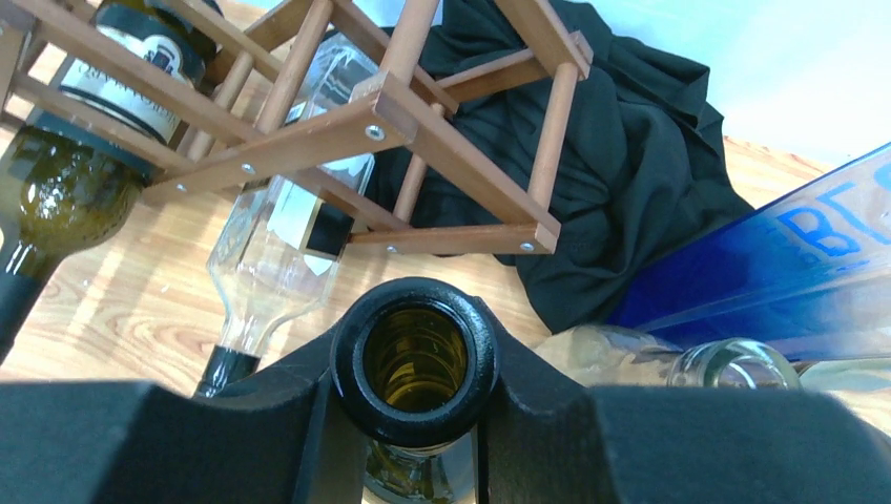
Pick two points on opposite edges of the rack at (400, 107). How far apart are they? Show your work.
True span ~ 28.0 cm
Edges: (85, 127), (565, 127)
Apparent span = 565 - 85 = 480 px
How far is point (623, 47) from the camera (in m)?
0.361
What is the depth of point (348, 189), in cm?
26.7
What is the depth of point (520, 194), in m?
0.210
